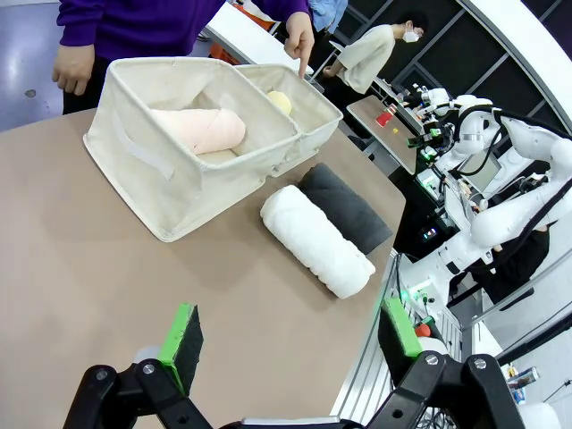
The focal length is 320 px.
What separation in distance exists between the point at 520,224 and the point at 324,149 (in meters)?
0.603

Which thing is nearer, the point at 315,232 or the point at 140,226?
the point at 140,226

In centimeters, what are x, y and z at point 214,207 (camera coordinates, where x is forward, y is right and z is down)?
(47.2, -10.4, -1.7)

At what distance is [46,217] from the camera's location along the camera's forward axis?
0.313 metres

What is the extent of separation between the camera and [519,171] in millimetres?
3205

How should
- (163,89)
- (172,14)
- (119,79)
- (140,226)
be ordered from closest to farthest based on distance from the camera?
1. (119,79)
2. (140,226)
3. (163,89)
4. (172,14)

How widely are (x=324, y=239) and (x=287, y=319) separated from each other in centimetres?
13.7

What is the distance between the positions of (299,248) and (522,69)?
4474 mm

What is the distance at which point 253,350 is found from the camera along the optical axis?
1.269ft

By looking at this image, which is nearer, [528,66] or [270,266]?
[270,266]

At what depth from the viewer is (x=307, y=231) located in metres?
0.505

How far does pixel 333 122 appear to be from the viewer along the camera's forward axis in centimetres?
73.1

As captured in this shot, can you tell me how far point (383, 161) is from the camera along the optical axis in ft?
8.388

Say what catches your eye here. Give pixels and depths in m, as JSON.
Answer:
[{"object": "white towel", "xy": [317, 239], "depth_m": 0.505}, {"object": "peach-cream towel", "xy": [201, 130], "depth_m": 0.505}]

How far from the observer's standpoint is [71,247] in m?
0.318

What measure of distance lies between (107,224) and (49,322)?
149 mm

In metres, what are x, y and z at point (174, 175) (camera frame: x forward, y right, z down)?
(0.363, -0.129, -0.051)

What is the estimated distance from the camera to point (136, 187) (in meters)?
0.397
